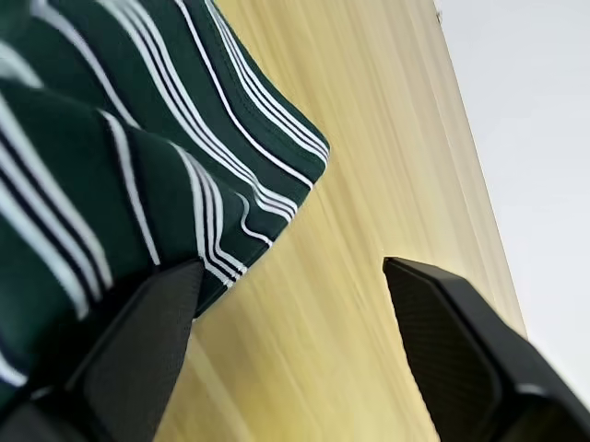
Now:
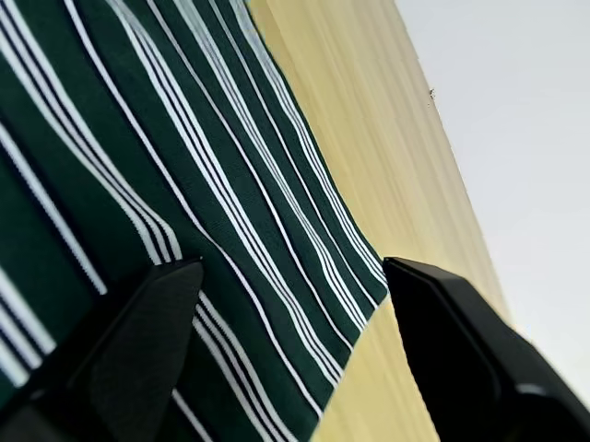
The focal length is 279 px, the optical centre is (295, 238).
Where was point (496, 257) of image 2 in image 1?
[504, 196]
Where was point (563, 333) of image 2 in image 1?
[568, 276]
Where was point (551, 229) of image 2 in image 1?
[566, 164]
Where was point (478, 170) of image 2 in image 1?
[494, 99]
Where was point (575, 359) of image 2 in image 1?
[578, 302]
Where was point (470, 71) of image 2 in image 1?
out of view
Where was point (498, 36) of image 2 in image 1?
out of view
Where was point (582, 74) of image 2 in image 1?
out of view
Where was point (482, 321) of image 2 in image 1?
on the gripper
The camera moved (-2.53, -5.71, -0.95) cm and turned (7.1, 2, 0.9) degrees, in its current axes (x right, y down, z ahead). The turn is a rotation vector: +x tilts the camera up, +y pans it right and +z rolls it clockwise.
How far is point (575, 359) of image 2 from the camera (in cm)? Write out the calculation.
Match in image 1: (578, 302)
Lens distortion: too large to triangulate
Depth by eye ≈ 52.7 cm
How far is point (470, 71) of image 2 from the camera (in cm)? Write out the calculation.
Match in image 1: out of view, so can't triangulate
Depth by eye ≈ 50.7 cm
